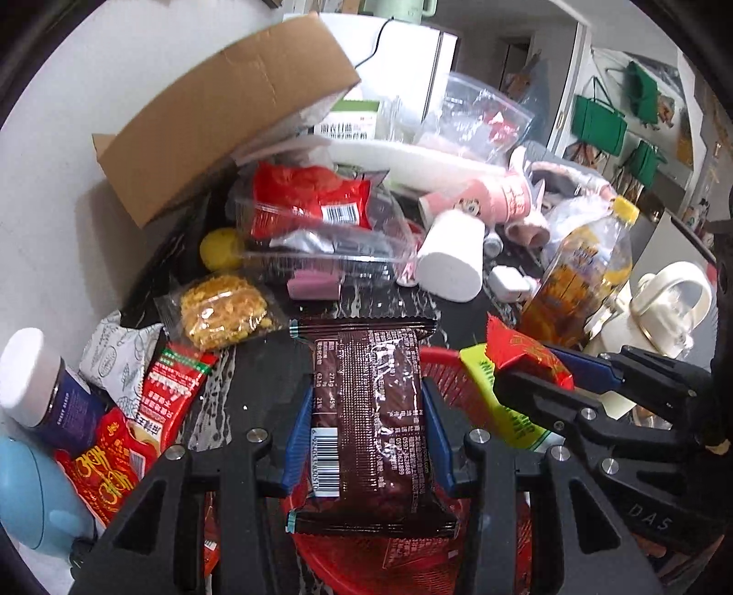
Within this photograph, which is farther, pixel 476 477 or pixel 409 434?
pixel 409 434

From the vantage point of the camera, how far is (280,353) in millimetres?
245

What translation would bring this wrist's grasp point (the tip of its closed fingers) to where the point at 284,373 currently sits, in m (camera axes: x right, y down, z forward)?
(-0.069, 0.020, 0.101)

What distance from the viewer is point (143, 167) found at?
15.5cm

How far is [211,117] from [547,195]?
638 millimetres

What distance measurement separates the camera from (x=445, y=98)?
36.0cm

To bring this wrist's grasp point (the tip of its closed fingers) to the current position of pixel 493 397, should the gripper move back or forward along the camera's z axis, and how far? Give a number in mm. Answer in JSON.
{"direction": "forward", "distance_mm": 36}

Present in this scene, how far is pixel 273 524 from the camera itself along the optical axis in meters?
0.142

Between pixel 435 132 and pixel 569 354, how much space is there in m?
0.444

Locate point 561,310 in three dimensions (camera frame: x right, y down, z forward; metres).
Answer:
(0.202, 0.001, 0.237)

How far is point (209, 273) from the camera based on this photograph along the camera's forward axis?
30.0 centimetres

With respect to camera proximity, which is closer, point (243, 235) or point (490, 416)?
point (490, 416)

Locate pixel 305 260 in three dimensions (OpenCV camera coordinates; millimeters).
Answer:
(-61, -50, 279)

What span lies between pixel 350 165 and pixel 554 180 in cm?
45.9

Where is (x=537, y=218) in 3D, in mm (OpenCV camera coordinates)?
(301, -161, 406)

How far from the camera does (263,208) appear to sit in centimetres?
24.0

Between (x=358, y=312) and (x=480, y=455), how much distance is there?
23.2 cm

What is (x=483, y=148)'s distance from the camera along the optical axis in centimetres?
41.1

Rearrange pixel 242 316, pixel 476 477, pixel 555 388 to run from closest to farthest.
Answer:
1. pixel 476 477
2. pixel 555 388
3. pixel 242 316

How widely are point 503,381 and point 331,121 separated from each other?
19.14 inches

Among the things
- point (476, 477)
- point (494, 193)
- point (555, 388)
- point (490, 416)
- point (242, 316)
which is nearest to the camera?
point (476, 477)

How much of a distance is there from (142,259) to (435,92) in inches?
20.66

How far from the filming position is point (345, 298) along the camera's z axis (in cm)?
30.7

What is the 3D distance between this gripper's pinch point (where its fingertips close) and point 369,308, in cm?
17.3

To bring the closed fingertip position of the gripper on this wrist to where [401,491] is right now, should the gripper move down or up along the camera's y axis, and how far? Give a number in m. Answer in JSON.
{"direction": "down", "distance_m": 0.030}

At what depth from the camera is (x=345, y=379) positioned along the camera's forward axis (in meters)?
0.106

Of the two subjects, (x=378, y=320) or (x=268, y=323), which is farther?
(x=268, y=323)
